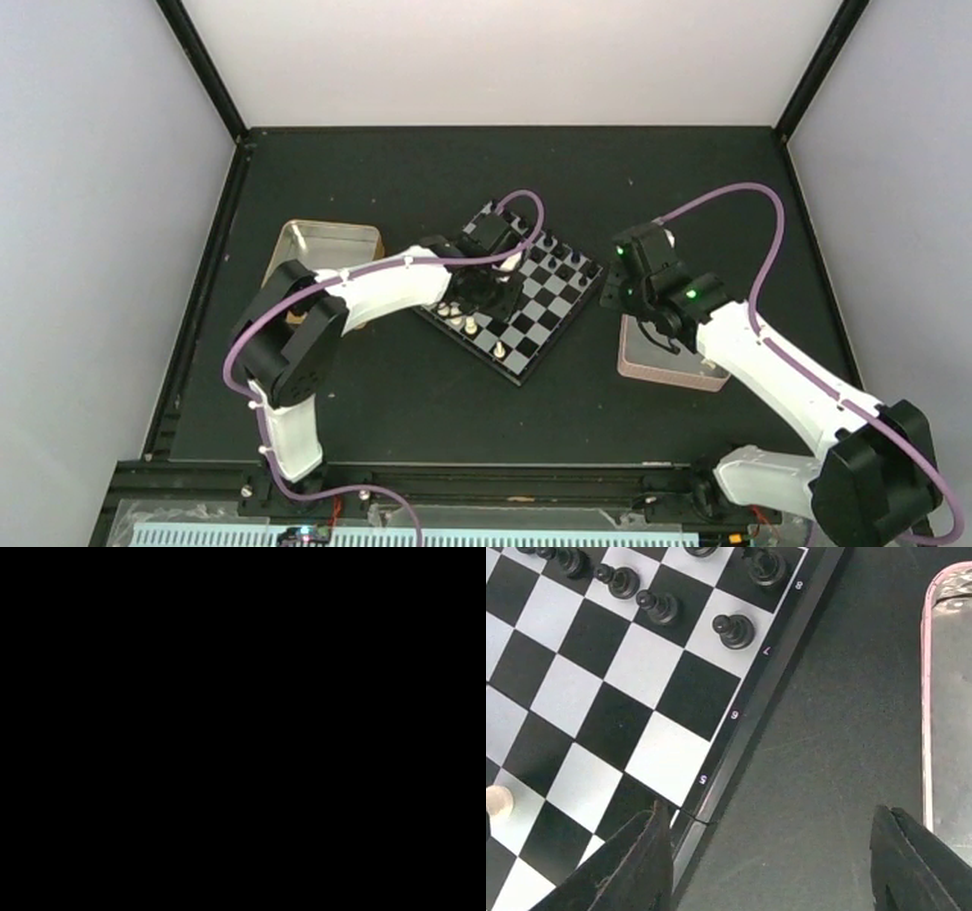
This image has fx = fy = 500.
Exercise: find the lateral displacement from the fingertips to the board located at (583,686). Tell me briefly.
Answer: Estimate: 89 millimeters to the left.
Compute the distance along the gripper's forward axis from the finger tips to the board located at (583,686). Tell me briefly.
Answer: I'd say 141 millimeters.
